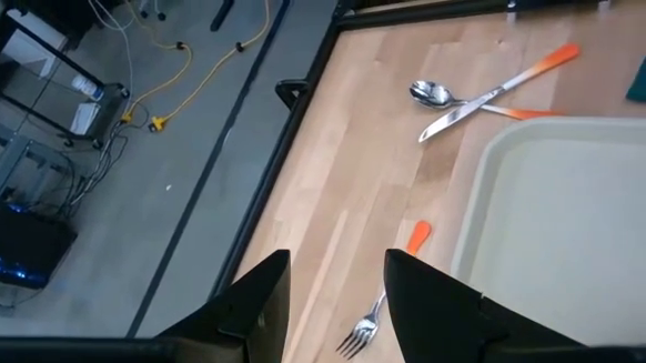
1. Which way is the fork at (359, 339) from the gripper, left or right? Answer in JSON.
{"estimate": "right"}
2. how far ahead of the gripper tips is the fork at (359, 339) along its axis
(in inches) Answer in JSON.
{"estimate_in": 10.9}
